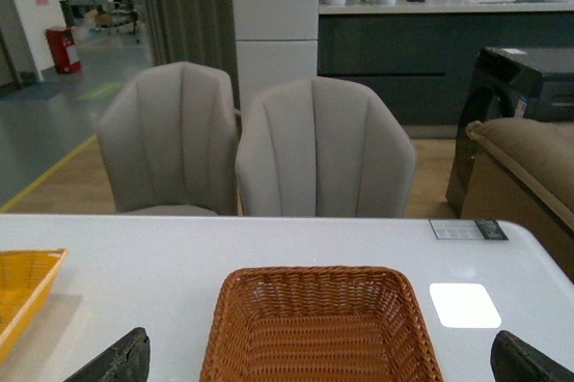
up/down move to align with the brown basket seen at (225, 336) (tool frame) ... 25.4 cm down.
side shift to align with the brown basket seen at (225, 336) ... 7.8 cm to the left.
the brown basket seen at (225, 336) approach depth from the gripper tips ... 28.2 cm.
